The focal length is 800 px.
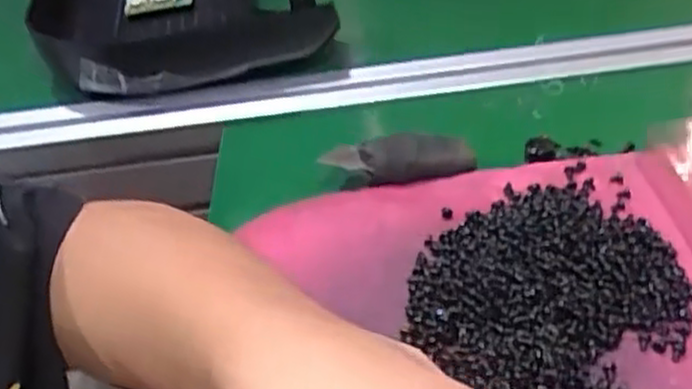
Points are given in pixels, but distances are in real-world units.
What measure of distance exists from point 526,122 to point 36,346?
25.8cm

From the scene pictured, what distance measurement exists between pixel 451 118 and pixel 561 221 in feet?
0.390

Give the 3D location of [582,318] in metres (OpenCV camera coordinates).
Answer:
(0.090, 0.047, 0.298)

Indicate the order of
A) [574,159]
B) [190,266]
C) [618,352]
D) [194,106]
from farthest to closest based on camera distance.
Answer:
[194,106] → [574,159] → [618,352] → [190,266]

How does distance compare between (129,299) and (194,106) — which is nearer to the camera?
(129,299)

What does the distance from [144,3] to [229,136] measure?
0.588ft

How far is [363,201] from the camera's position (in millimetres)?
382

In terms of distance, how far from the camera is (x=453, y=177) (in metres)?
0.379

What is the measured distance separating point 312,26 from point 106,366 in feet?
0.832

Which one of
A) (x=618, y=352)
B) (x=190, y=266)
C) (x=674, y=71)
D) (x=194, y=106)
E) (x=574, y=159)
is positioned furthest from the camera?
(x=194, y=106)

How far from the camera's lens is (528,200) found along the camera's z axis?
354 mm

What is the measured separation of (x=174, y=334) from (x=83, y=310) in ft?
0.210

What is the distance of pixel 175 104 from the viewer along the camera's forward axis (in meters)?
0.495

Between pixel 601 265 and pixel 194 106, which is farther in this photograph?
pixel 194 106

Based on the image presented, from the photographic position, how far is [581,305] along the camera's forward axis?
0.301 metres

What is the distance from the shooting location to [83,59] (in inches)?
18.98

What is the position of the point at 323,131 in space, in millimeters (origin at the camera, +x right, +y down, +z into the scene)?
(-12, -36, 461)

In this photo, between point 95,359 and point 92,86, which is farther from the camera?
point 92,86

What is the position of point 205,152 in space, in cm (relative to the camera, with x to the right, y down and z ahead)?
(-8.1, -2.4, 47.7)

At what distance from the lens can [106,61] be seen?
479mm

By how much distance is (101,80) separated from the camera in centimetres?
49.5

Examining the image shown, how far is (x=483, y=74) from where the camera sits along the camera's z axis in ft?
1.567
